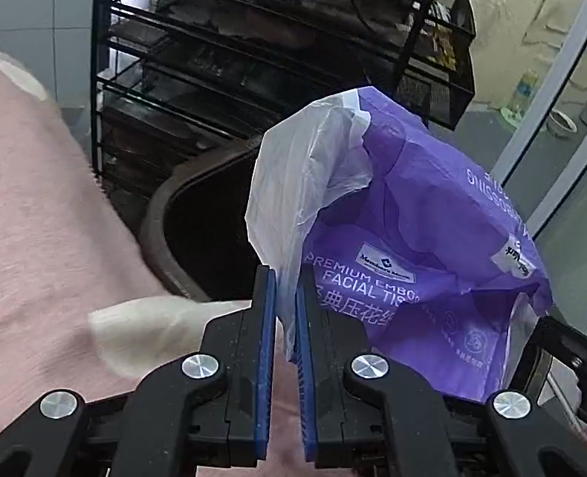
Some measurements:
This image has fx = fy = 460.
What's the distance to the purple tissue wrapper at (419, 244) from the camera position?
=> 0.137 meters
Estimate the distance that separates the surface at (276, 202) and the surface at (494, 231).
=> 0.069 meters
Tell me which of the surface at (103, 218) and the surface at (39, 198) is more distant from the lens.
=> the surface at (103, 218)
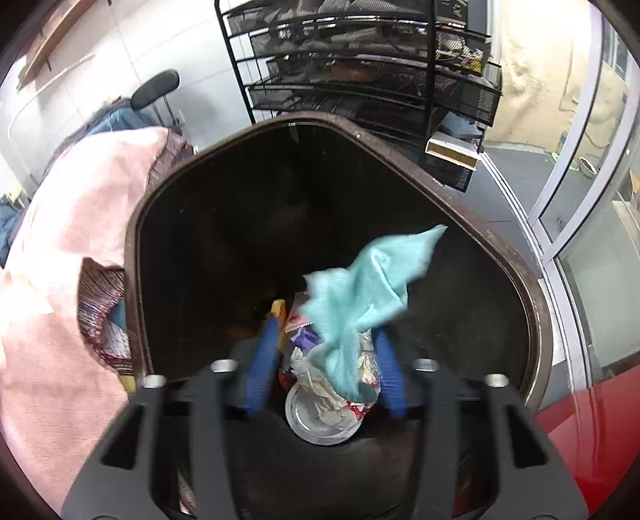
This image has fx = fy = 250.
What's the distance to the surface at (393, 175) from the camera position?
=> 0.157 meters
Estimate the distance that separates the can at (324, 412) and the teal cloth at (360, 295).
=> 0.191 meters
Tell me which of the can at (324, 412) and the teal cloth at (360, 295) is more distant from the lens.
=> the can
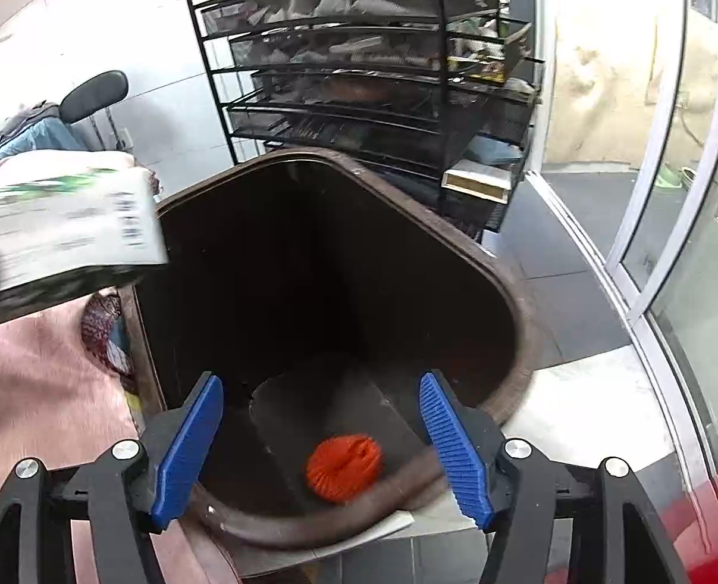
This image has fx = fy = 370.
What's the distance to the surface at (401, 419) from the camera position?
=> 0.433 meters
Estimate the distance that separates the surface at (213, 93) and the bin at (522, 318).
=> 0.692 meters
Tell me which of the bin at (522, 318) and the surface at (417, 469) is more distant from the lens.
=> the bin at (522, 318)
